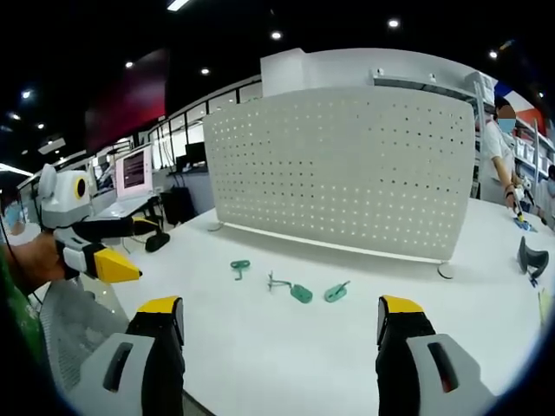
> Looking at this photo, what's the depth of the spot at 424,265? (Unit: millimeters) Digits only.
316
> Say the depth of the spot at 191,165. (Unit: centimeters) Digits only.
260.0
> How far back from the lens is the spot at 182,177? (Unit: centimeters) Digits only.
239.4
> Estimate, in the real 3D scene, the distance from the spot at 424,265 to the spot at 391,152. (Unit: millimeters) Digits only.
269
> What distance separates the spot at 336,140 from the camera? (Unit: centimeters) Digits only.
34.0
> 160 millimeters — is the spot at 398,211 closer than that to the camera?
nope
